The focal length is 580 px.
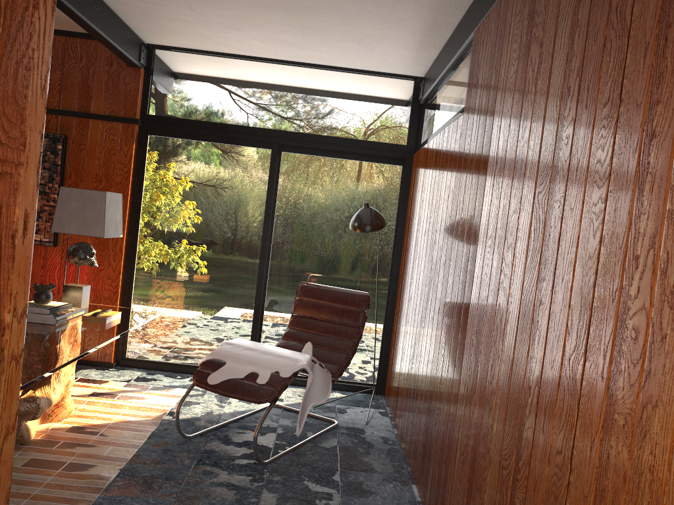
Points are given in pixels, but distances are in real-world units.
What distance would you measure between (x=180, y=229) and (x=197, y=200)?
270 mm

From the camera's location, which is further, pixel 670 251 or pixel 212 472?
pixel 212 472

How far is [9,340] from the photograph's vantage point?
3.11 feet

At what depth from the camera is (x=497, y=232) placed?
2140 millimetres

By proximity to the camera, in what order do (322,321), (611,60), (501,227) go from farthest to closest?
(322,321), (501,227), (611,60)

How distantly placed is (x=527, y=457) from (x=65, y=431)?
2670 millimetres

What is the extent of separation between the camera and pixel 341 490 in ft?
9.63

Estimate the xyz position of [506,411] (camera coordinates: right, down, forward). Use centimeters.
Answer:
(53, 50, 183)

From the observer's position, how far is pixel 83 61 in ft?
14.8

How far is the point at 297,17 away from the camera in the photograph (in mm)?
3615

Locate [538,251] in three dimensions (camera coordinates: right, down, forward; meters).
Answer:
(0.59, 0.00, 1.72)

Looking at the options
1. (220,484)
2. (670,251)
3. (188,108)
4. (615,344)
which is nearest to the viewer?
(670,251)

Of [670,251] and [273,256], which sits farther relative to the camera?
[273,256]

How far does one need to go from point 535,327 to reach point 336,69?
3.44 metres

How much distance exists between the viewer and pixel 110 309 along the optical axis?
3.43m

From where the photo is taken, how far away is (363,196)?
473 cm

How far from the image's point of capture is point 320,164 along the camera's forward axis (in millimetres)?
4711

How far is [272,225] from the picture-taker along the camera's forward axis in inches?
186

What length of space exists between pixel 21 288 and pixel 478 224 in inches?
72.4

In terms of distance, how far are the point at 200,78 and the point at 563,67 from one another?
3515 mm

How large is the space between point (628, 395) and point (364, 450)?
8.44ft

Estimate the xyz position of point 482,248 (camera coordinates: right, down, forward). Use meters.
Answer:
(0.58, -0.02, 2.32)

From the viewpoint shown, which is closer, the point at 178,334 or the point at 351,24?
the point at 351,24
